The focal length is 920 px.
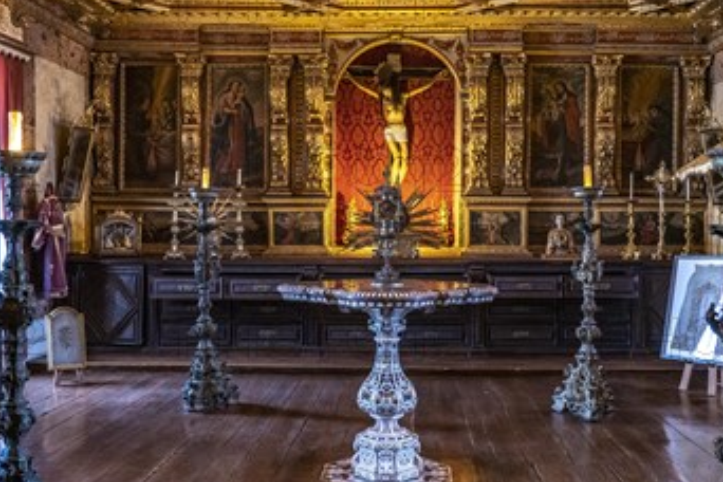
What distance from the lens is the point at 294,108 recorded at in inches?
509

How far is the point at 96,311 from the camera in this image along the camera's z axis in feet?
38.6

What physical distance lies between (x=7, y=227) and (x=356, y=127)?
9207 mm

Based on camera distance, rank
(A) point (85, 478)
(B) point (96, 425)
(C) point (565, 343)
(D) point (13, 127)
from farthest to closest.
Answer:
1. (C) point (565, 343)
2. (B) point (96, 425)
3. (A) point (85, 478)
4. (D) point (13, 127)

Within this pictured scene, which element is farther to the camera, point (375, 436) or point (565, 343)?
point (565, 343)

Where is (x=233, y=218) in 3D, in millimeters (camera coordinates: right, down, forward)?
(-1758, -308, 12679)

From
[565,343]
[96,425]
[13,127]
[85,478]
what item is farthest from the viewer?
[565,343]

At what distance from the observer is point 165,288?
38.1ft

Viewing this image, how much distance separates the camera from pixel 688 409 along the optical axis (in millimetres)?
8557

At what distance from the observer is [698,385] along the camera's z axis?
9.89 m

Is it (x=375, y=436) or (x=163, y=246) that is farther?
(x=163, y=246)

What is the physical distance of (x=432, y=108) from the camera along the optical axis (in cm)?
1314

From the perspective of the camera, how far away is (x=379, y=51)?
13.0 m

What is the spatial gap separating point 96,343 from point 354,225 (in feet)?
12.4

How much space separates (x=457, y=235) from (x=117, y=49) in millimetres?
5424

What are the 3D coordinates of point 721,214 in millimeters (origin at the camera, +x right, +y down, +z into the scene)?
(4835, -355, 12173)

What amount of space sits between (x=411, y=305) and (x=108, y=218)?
7.40 metres

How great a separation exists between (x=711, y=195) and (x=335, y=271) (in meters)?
5.11

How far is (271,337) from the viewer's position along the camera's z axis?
38.3 feet

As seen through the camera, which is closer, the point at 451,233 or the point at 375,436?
the point at 375,436

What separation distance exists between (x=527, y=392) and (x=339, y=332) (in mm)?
2942

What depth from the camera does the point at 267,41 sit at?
12.9 meters

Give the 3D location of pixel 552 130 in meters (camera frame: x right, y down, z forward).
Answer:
(2.68, -1.56, 12.77)
